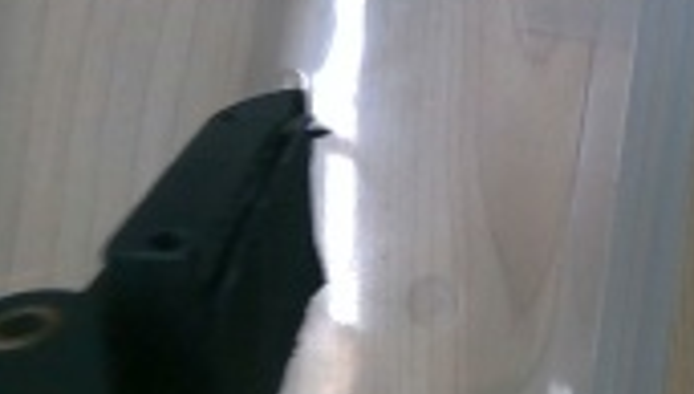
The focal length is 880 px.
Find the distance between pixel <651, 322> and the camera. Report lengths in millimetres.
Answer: Close to 191 mm.
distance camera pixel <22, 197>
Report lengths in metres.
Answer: It's roughly 0.222 m from the lens.
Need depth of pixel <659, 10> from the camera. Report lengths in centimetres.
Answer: Roughly 19.0 cm from the viewpoint.
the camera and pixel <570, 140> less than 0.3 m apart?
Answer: yes
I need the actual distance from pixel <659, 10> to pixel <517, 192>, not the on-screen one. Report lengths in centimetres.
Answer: I'd say 5.3 cm.
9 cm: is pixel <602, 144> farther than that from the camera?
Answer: yes
